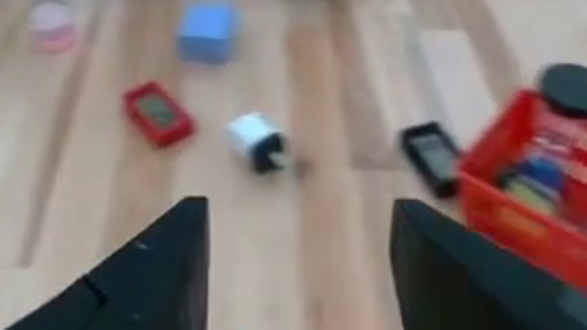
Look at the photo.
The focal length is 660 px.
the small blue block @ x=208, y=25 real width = 0.049 metres
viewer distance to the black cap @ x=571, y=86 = 0.414 metres
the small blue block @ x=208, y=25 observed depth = 0.597 metres
